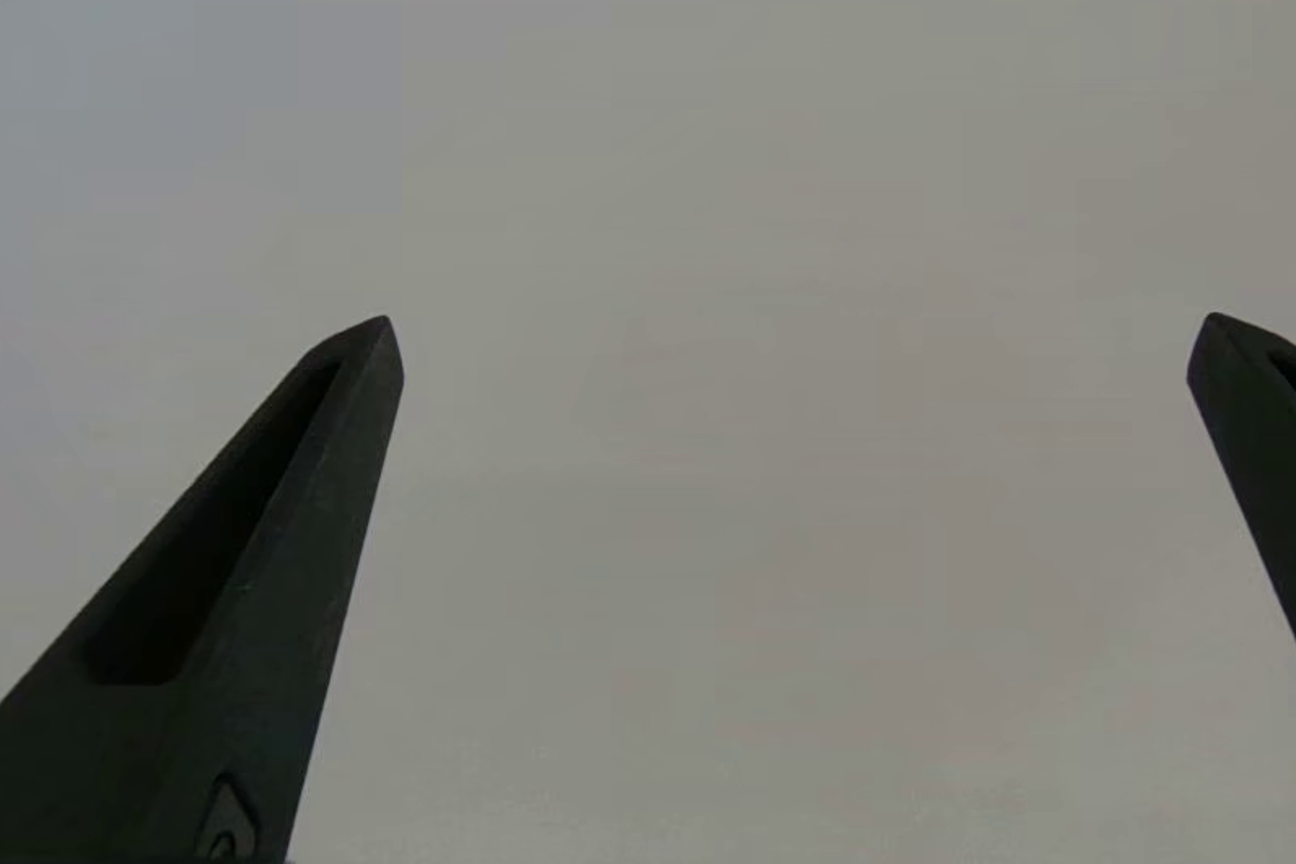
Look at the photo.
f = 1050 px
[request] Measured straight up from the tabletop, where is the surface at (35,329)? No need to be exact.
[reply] It's 0.00 m up.
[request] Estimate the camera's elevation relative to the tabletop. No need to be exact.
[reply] The camera is at 0.17 m.
